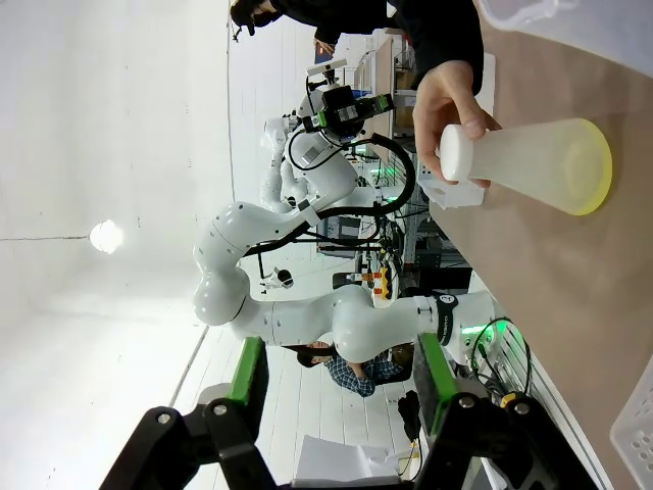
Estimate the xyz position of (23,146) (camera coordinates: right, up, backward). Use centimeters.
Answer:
(-357.1, 121.6, -311.0)

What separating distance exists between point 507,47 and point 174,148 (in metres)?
4.436

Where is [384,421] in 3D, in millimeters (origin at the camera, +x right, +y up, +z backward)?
(425, -1324, -2637)

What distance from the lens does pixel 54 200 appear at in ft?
12.451

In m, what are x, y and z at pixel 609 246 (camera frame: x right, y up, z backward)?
(0.281, 0.004, -0.294)

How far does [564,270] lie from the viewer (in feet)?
1.235

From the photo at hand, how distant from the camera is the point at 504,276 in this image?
538 millimetres

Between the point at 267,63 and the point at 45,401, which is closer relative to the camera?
the point at 45,401

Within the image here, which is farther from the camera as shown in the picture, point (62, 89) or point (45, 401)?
point (62, 89)

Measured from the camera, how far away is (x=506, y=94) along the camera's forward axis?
1.624 feet

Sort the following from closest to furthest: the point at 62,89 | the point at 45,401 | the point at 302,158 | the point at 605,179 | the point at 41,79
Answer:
the point at 605,179, the point at 302,158, the point at 45,401, the point at 41,79, the point at 62,89

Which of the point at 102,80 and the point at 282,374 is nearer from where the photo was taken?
the point at 282,374

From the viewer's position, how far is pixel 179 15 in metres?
3.534

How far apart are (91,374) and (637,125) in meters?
3.789

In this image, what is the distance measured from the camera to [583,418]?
30.7 centimetres

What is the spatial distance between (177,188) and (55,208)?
5.649 feet

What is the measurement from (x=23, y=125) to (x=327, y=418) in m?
4.472

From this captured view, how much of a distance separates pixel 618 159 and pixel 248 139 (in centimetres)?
441.4

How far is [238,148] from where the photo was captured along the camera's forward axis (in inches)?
170.56

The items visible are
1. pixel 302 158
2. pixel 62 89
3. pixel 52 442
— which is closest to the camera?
pixel 302 158

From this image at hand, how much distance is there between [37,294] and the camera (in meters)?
3.606

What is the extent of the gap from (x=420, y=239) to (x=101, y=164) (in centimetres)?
419.5

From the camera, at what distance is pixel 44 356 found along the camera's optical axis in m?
2.791
